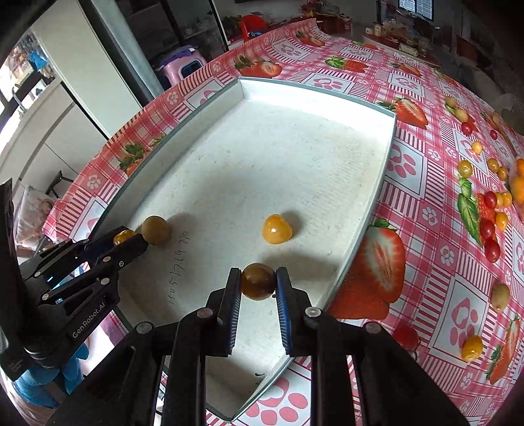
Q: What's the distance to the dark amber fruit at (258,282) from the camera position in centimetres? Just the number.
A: 11.1
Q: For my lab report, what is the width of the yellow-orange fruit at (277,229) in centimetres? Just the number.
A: 2.1
